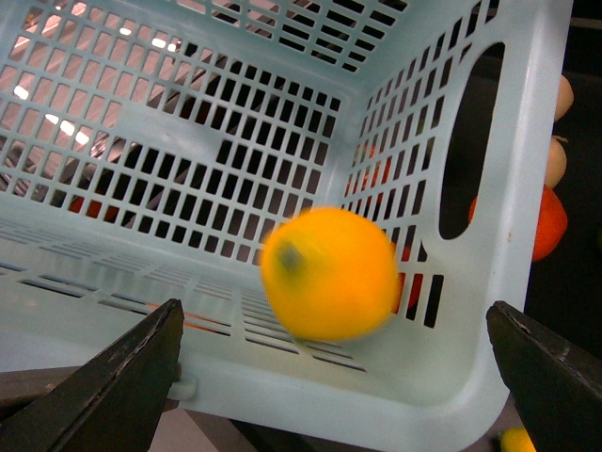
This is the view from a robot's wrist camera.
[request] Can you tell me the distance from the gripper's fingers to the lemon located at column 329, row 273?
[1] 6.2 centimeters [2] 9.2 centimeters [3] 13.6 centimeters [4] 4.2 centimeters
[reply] 2
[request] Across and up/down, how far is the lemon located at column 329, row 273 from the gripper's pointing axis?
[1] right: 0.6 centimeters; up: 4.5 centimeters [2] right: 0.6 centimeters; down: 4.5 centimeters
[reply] 2
